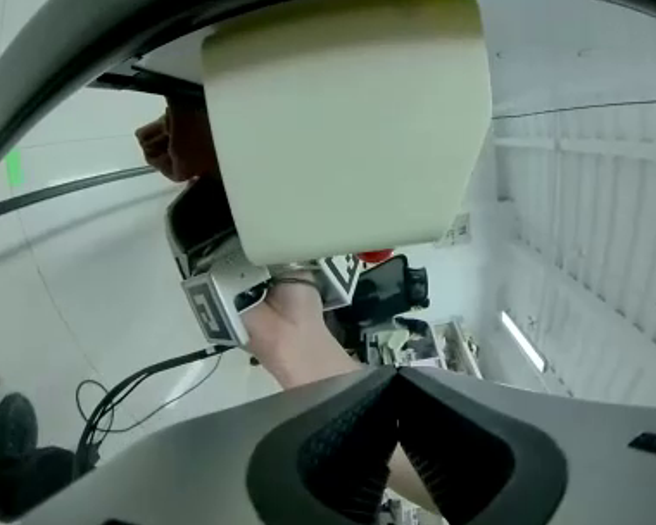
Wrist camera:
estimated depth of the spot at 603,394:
5.5 feet
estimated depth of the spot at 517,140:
7.6 feet
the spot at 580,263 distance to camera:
6.2 feet
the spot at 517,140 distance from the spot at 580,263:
5.3 feet
